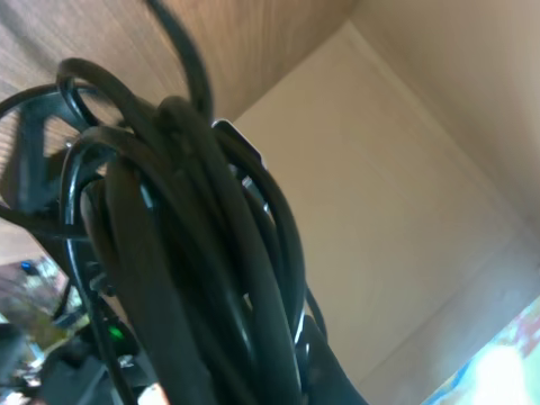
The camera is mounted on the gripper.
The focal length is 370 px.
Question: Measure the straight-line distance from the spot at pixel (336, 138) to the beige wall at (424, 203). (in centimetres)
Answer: Approximately 25.3 cm.

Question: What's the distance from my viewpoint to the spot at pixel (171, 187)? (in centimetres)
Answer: Approximately 7.7 cm.

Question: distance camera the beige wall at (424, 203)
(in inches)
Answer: Approximately 33.0 in.

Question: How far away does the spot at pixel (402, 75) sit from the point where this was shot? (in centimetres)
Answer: Approximately 81.3 cm.

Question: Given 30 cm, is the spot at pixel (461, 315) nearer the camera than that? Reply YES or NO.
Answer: NO.

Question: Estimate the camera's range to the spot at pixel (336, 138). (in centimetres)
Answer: Approximately 84.1 cm.

